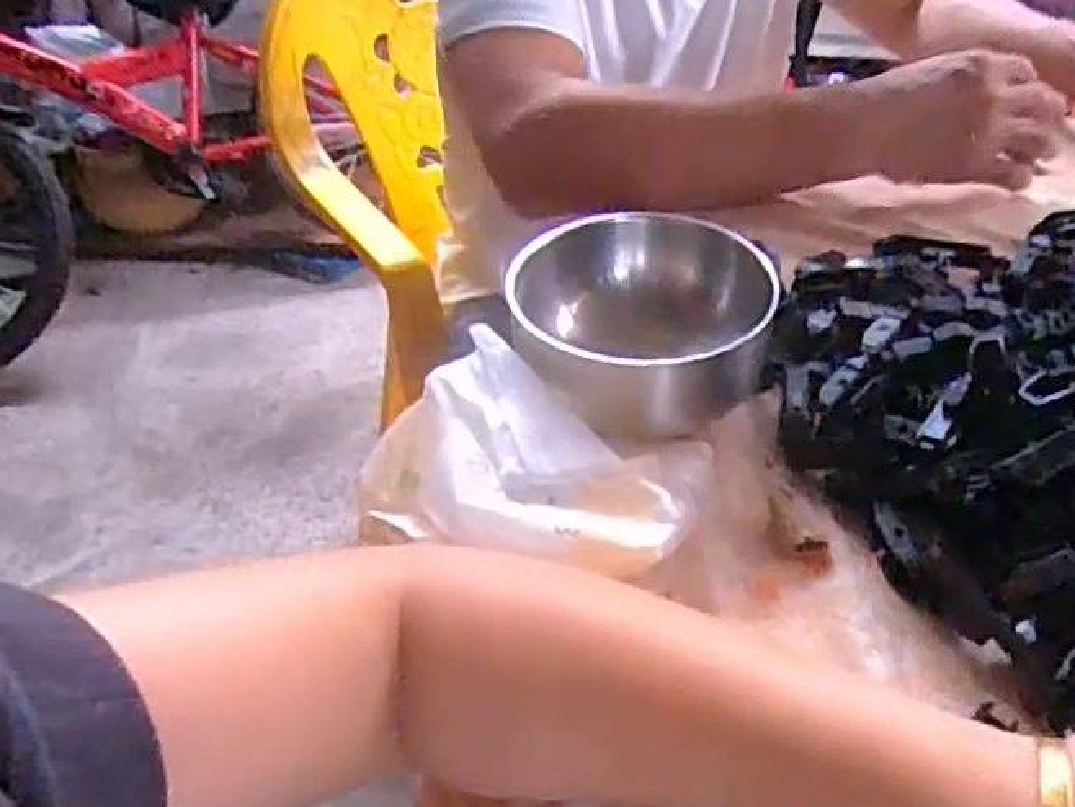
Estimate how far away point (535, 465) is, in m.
0.372
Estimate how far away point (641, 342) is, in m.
0.424
